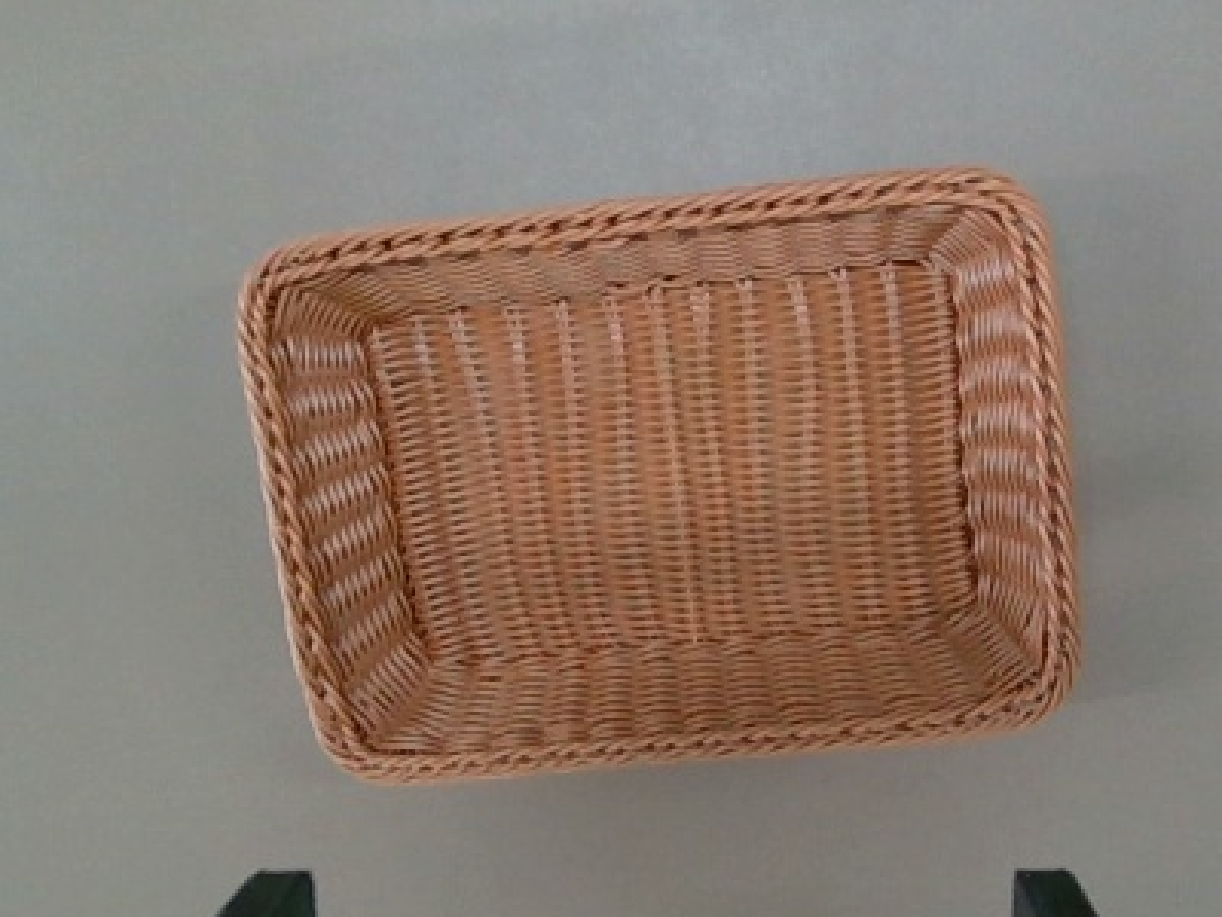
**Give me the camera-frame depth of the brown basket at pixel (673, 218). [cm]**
about 49.1 cm

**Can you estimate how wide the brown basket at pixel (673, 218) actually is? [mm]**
about 242 mm

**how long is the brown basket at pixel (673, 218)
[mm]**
about 343 mm

